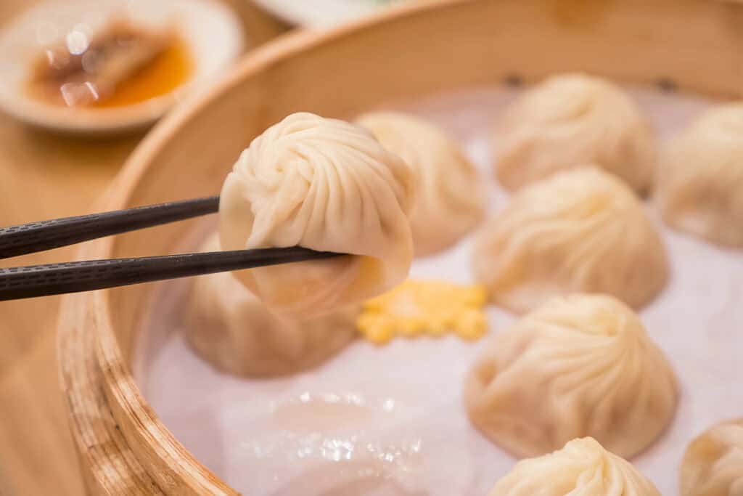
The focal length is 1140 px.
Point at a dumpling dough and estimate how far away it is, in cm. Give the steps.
Pixel: (573, 379)
Endpoints: (464, 388), (672, 372)
Apparent size = sqrt((672 - 464)^2 + (388 - 372)^2) = 209 px
Actual size ≈ 5.1 cm
Distance = focal length * actual size / apparent size = 1140 * 5.1 / 209 = 27.8 cm
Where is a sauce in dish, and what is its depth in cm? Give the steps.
Pixel: (111, 67)
Endpoints: (29, 80), (189, 56)
Apparent size = sqrt((189 - 29)^2 + (80 - 56)^2) = 162 px
Actual size ≈ 6.3 cm
Distance = focal length * actual size / apparent size = 1140 * 6.3 / 162 = 44.3 cm
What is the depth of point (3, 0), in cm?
48.8
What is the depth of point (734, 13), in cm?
34.8
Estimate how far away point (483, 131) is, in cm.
37.6
